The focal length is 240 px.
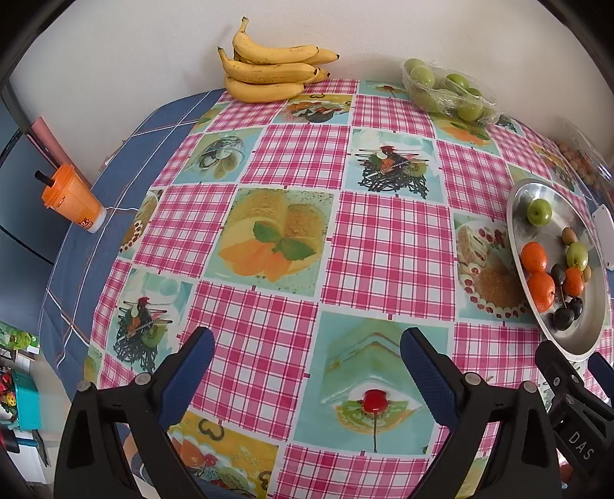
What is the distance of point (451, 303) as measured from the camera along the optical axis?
18.2 centimetres

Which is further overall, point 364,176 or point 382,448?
point 364,176

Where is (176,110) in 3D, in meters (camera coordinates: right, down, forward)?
(-0.325, -0.385, 0.434)

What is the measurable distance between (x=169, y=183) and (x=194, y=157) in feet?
0.189

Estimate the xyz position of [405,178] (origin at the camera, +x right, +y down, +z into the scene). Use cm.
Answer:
(11.6, -9.9, 24.4)

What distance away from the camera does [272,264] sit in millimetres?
221

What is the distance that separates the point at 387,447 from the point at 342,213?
0.222 m

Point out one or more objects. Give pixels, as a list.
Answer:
- orange lidded cup (71,198)

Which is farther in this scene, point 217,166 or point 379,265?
point 217,166

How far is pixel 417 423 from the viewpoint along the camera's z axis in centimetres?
14.4

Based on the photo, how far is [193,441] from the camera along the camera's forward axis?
155 mm

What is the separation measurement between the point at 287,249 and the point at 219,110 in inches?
14.34

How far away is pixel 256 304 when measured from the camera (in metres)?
0.206

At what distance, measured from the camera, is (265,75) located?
31.3 centimetres

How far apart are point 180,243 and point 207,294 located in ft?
0.264

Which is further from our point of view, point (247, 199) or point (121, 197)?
point (121, 197)

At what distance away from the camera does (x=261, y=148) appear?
29.5 cm

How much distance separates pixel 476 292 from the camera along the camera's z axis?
0.181 metres
